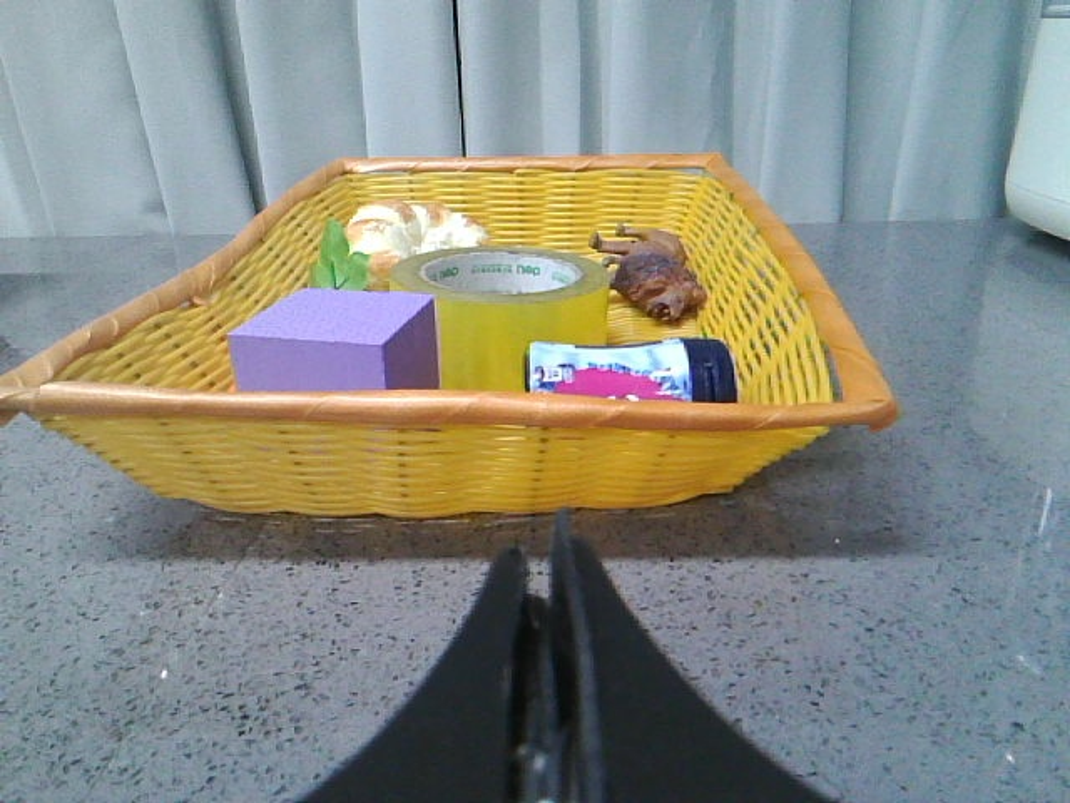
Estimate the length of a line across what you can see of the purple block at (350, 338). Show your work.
Physical span ≈ 8.0 cm
Endpoints: (229, 341), (436, 337)
Span in the image = sqrt((436 - 229)^2 + (341 - 337)^2) = 207 px
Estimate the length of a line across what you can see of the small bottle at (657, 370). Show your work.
Physical span ≈ 7.8 cm
Endpoints: (525, 370), (734, 370)
Span in the image = 734 - 525 = 209 px
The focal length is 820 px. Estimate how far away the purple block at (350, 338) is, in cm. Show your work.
Distance from the camera = focal length * physical span / span in the image = 820 * 8.0 / 207 = 31.7 cm
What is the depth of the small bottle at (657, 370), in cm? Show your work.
Distance from the camera = focal length * physical span / span in the image = 820 * 7.8 / 209 = 30.6 cm
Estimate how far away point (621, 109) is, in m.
0.714
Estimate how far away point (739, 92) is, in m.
0.717
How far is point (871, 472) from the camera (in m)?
0.331
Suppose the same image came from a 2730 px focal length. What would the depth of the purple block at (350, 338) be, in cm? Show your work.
Distance from the camera = focal length * physical span / span in the image = 2730 * 8.0 / 207 = 105.5 cm
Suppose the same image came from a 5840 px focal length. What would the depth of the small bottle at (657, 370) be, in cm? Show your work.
Distance from the camera = focal length * physical span / span in the image = 5840 * 7.8 / 209 = 218.0 cm
